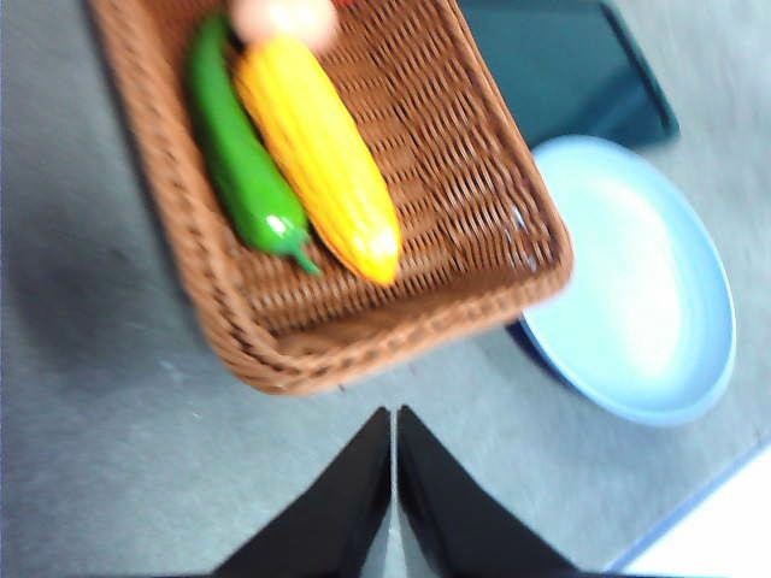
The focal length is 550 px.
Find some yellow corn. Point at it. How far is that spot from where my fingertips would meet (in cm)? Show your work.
Where the fingertips would meet: at (399, 421), depth ≈ 12.3 cm
Yellow corn: at (298, 111), depth ≈ 27.3 cm
Forward = object depth − fingertip depth = 27.3 − 12.3 = 15.0 cm
Right of the fingertips ≈ -4.9 cm
Down from the fingertips ≈ -11.9 cm
Total distance = √(forward² + right² + down²) = √(15.0² + (-4.9)² + (-11.9)²) = 19.8 cm
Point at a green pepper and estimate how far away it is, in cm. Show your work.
Location: (266, 211)
Edges: (207, 168), (262, 146)
Apparent size = √((262 − 207)² + (168 − 146)²) = 59 px
Real size ≈ 2.9 cm
Distance from the camera = focal length × real size ÷ apparent size = 550 × 2.9 ÷ 59 = 27.0 cm
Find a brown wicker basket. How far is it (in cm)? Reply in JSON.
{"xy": [488, 252], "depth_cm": 32.7}
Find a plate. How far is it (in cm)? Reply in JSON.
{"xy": [639, 331], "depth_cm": 39.3}
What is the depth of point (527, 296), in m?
0.28
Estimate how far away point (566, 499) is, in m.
0.32
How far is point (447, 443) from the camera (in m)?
0.30
